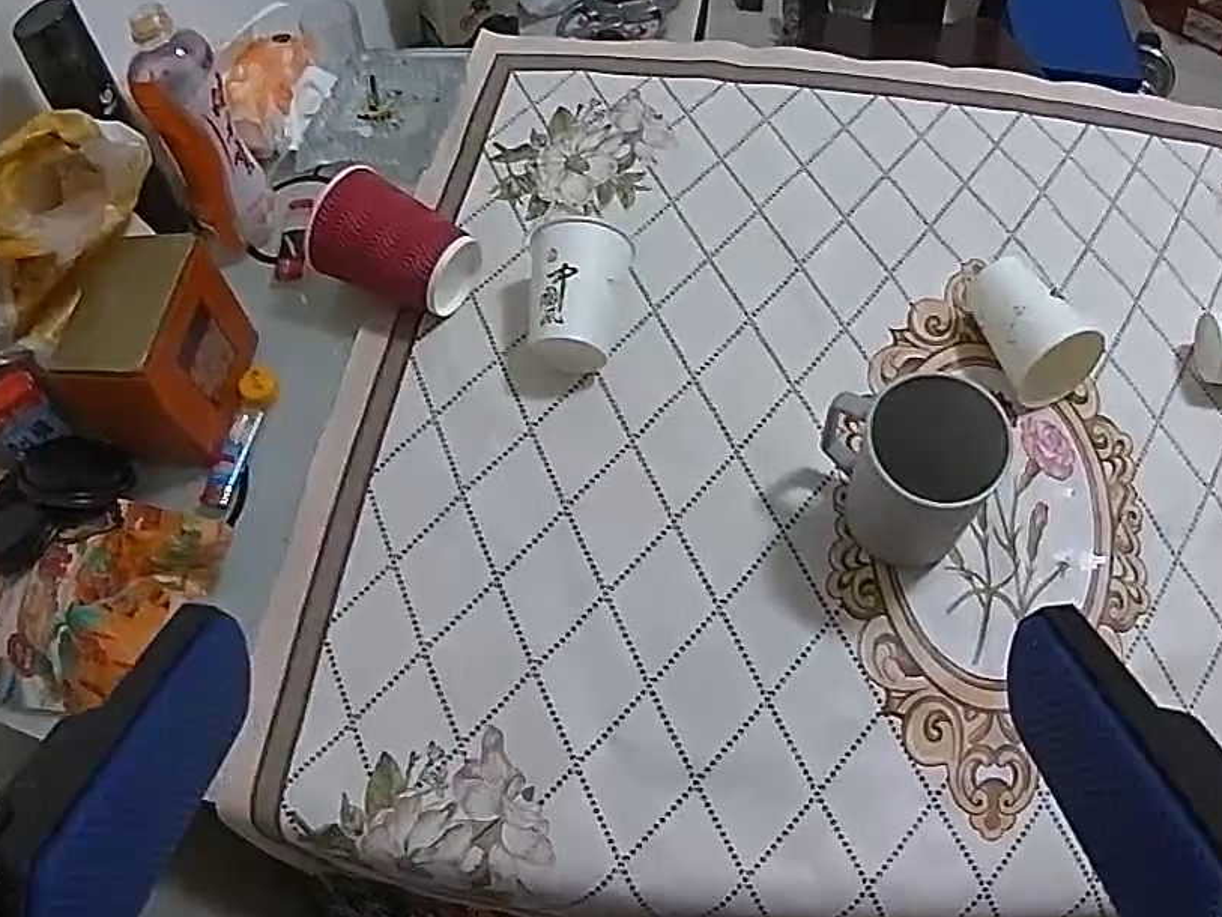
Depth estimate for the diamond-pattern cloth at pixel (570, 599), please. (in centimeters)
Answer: Approximately 53.0 centimeters.
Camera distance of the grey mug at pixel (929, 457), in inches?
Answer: The camera is 19.5 inches from the grey mug at pixel (929, 457).
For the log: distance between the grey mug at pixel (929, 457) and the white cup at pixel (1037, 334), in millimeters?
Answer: 127 millimeters or so.
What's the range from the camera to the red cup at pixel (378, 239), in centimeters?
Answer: Approximately 61.8 centimeters.
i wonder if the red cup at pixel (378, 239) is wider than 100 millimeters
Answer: No
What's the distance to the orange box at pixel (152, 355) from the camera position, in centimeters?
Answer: 51.5 centimeters or so.
